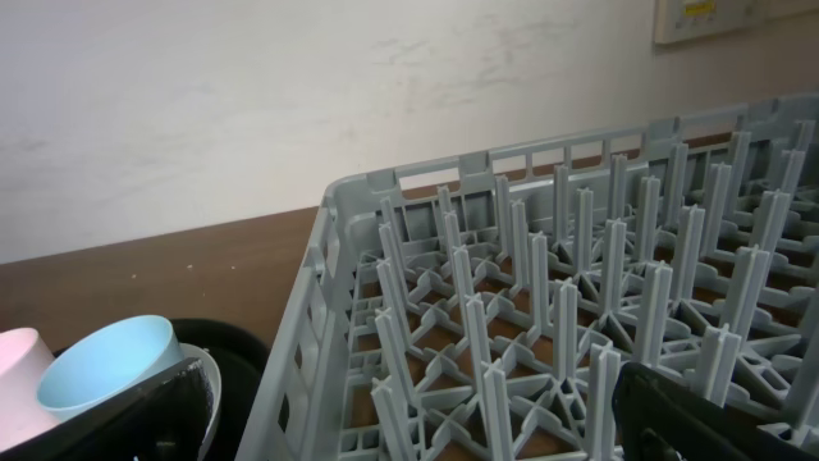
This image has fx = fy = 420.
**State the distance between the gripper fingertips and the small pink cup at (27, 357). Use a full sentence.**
From the end effector fingertips to the small pink cup at (27, 357) it is 302 mm.

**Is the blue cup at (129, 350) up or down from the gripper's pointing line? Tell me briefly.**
It's down.

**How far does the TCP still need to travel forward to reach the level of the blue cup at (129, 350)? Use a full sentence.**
The fingertips would draw even with the blue cup at (129, 350) after a forward move of 152 mm.

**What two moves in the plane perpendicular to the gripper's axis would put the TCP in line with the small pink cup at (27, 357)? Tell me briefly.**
Shift 245 mm left and 115 mm down.

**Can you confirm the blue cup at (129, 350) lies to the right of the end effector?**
no

